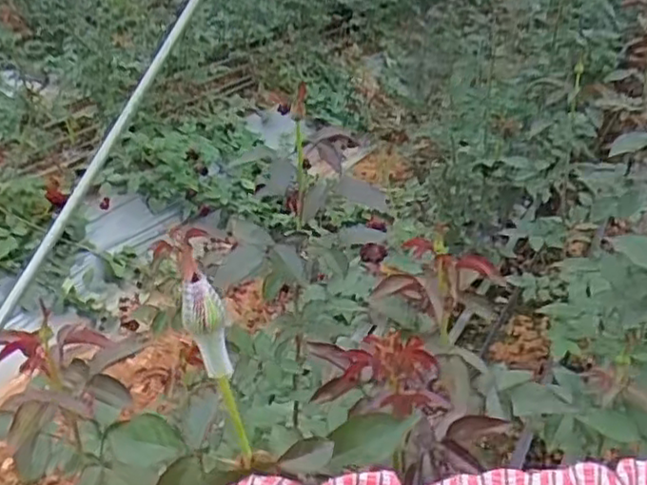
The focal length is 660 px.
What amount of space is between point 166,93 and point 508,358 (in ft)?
6.185

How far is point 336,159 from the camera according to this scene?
267.4cm

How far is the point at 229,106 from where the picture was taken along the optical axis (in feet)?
9.051

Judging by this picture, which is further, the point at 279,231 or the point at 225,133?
the point at 225,133

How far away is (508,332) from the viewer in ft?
4.512

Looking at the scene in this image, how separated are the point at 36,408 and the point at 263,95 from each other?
8.262ft

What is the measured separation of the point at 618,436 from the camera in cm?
57.3

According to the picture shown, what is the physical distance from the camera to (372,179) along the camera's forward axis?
108.40 inches

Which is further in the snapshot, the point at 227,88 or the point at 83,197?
the point at 227,88

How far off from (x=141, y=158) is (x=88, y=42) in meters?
0.618

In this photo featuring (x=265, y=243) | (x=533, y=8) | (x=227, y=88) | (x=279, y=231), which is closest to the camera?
(x=265, y=243)

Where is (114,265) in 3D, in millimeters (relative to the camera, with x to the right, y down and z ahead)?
(-645, 72, 2041)

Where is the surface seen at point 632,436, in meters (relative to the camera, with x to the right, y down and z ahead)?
(0.267, 0.167, 0.573)

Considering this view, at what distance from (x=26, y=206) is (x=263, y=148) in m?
0.988

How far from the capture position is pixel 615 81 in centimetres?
121.2

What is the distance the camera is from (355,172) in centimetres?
272.2

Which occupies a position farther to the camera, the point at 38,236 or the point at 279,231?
the point at 279,231

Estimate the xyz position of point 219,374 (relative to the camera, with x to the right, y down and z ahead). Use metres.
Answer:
(-0.057, 0.072, 0.363)

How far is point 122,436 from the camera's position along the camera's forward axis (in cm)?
41.0

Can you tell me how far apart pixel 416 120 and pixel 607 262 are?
4.624 ft

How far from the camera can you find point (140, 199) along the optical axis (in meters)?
2.260

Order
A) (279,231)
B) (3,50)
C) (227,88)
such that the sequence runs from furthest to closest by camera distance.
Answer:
1. (227,88)
2. (279,231)
3. (3,50)

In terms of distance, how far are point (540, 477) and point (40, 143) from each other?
191.6 cm
